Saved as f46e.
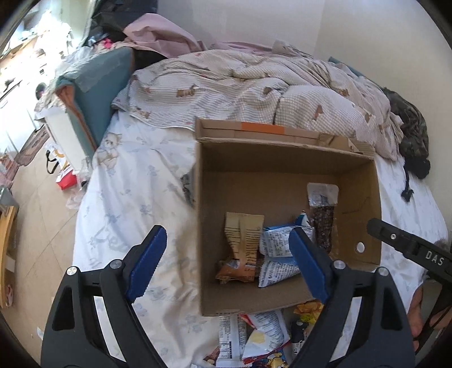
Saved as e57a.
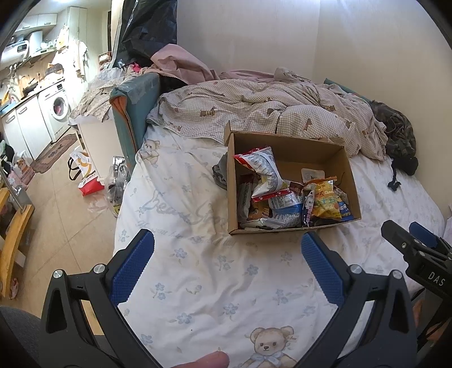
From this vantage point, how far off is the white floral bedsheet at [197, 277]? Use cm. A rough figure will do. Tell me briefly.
27 cm from the camera.
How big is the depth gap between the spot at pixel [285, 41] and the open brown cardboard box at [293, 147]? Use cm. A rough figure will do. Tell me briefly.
89 cm, approximately.
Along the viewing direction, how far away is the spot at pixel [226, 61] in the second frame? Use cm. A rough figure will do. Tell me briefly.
137 cm.
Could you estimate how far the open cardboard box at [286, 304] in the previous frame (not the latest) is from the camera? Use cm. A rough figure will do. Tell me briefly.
Estimated at 15 cm.
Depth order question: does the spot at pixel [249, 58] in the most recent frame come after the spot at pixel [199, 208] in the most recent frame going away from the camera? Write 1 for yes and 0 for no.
1
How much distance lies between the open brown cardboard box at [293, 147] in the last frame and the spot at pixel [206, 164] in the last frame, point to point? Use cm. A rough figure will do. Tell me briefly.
Roughly 25 cm in a straight line.
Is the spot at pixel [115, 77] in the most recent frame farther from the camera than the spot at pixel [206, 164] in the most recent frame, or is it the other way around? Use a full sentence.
The spot at pixel [115, 77] in the most recent frame sits farther back.
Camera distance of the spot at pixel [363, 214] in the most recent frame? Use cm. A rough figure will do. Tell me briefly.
Its depth is about 37 cm.
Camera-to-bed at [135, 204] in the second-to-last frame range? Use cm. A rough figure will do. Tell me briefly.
I'd estimate 29 cm.
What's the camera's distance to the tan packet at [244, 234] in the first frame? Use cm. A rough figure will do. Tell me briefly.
About 24 cm.
